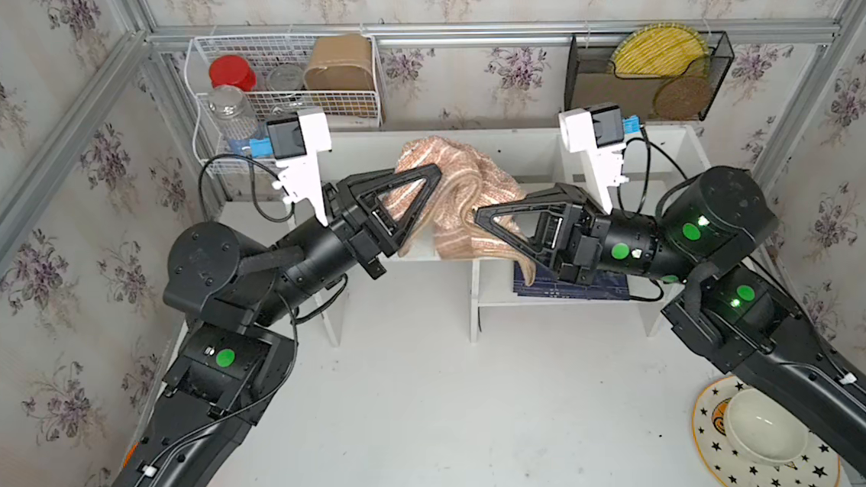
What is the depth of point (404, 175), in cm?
48.0
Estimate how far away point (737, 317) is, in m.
0.464
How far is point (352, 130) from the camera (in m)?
0.955
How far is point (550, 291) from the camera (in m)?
0.902
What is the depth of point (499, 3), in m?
0.965
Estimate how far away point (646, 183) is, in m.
0.454
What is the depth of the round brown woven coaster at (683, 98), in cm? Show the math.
Edges: (653, 98), (713, 98)
True span: about 10.6 cm
Apparent span = 713 - 653 = 60 px
Focal length: about 560 px
Distance from the camera = focal length * true span / apparent span = 560 * 10.6 / 60 = 98.9 cm
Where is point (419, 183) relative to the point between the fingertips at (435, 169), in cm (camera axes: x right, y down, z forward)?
-1.4, 1.4, -0.7
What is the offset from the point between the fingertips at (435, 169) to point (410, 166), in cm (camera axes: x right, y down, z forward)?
-2.1, -0.1, -1.0
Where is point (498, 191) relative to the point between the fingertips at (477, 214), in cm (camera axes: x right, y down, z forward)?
1.8, -2.1, -0.1
